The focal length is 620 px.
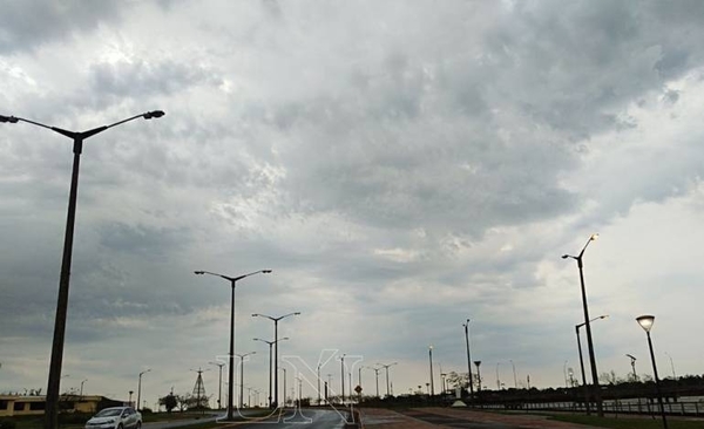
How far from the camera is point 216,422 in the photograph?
2009 inches

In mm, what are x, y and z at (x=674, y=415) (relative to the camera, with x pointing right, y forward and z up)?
(24675, 47500, -15416)

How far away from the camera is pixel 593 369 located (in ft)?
131

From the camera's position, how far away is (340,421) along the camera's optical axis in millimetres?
53469

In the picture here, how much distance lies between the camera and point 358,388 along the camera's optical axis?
2126 inches

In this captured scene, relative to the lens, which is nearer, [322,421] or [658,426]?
[658,426]

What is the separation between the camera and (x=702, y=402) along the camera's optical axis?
169ft

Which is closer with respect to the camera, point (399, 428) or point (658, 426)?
point (658, 426)

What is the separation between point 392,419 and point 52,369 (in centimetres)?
4000

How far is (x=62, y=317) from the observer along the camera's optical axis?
653 inches

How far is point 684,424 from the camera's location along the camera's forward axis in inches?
1225

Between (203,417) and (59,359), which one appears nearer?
(59,359)

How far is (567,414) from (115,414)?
1372 inches

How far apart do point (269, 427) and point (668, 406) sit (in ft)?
132

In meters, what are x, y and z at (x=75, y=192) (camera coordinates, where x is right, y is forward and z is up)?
(-8.23, 18.47, 0.65)

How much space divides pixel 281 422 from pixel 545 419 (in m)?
21.3

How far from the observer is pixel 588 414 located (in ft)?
153

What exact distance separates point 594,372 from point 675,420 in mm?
5172

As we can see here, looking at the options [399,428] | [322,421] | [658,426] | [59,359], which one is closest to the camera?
[59,359]

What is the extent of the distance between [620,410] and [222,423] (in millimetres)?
38478

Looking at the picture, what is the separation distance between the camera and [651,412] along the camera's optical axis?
4697 centimetres

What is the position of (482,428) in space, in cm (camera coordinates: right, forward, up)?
(741, 3512, -1213)

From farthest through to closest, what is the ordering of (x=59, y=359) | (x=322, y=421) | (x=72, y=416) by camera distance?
(x=72, y=416)
(x=322, y=421)
(x=59, y=359)
